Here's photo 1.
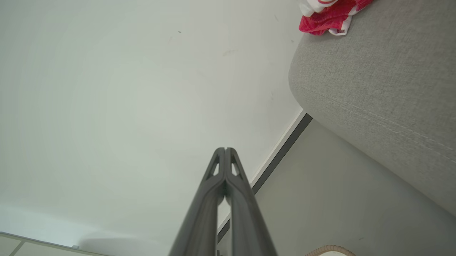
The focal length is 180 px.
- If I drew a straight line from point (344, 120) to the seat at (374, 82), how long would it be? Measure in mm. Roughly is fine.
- 71 mm
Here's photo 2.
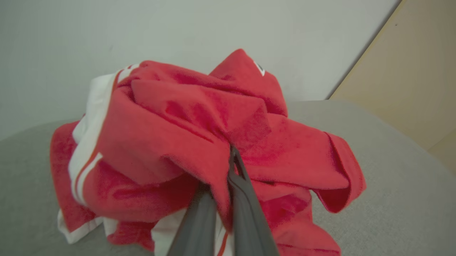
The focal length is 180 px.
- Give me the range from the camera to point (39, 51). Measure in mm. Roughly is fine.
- 303 mm
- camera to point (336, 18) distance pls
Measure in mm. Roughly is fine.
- 594 mm
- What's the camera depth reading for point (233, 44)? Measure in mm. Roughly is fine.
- 490 mm
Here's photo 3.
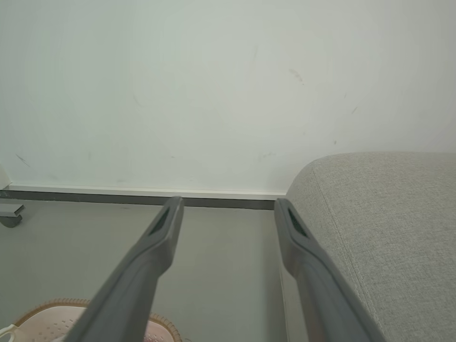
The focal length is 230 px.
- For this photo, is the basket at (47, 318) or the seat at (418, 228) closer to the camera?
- the seat
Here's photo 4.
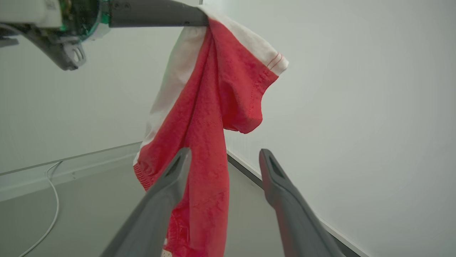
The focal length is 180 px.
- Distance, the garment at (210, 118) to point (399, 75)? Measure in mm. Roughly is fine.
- 585 mm
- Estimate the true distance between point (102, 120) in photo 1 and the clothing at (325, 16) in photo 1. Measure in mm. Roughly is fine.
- 726 mm
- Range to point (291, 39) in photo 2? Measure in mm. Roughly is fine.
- 573 mm
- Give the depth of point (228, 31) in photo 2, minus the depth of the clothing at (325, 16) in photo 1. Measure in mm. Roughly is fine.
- 200 mm
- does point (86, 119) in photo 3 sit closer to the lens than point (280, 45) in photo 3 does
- no
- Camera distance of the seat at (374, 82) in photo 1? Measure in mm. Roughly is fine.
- 192 mm
